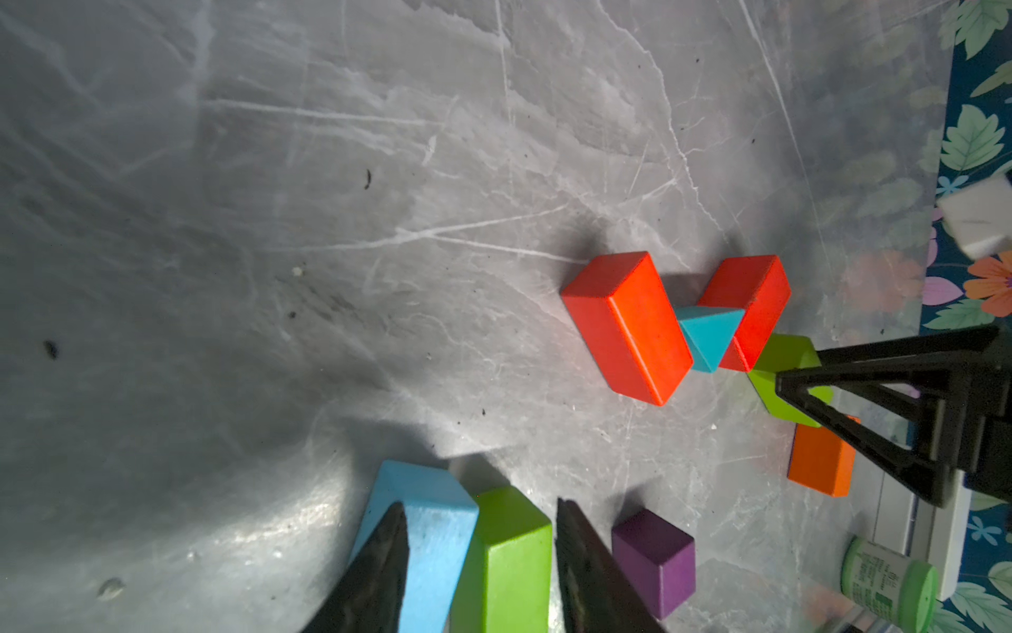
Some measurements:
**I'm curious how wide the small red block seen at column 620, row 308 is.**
The real-world width of the small red block seen at column 620, row 308 is close to 1.6in.

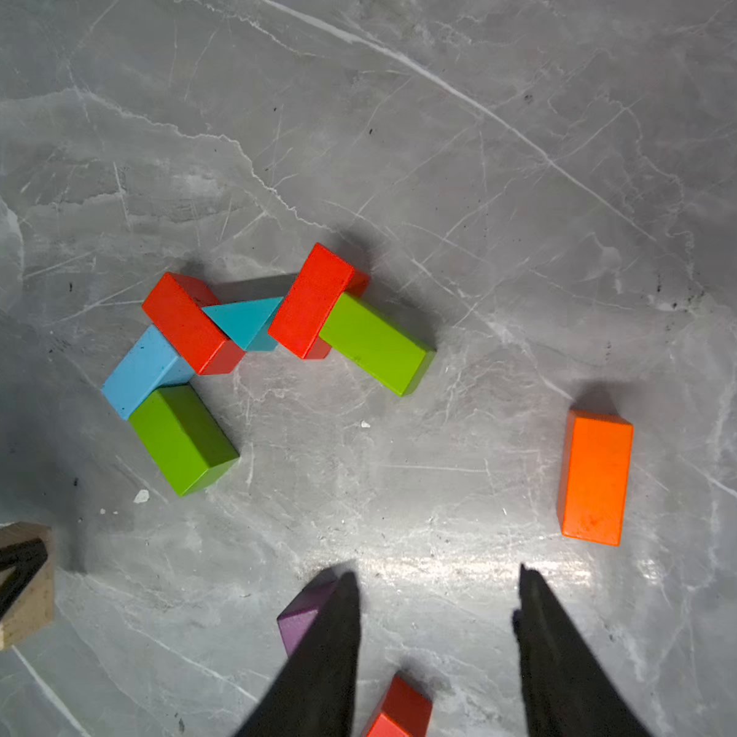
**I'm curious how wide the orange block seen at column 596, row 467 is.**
The real-world width of the orange block seen at column 596, row 467 is close to 1.3in.

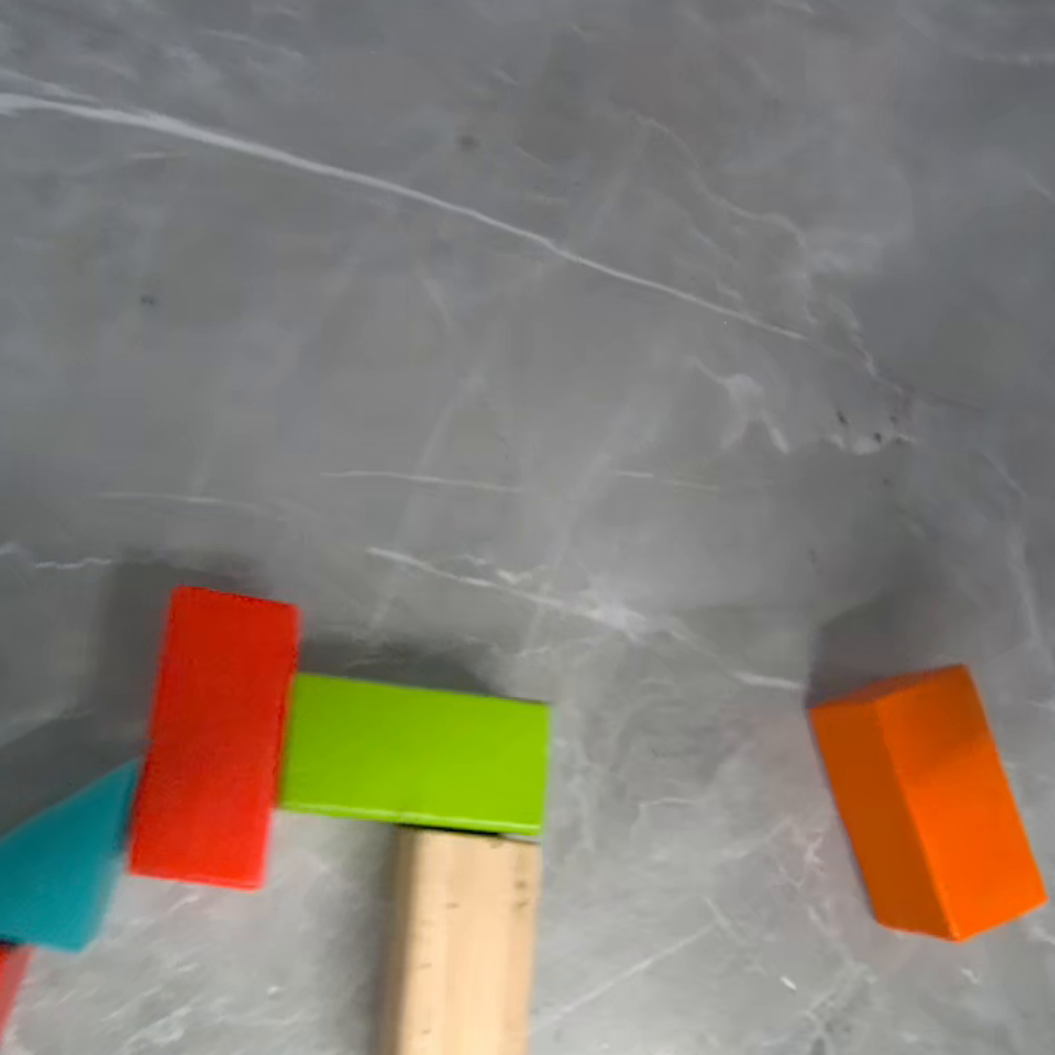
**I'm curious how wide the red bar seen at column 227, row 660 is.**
The real-world width of the red bar seen at column 227, row 660 is close to 1.1in.

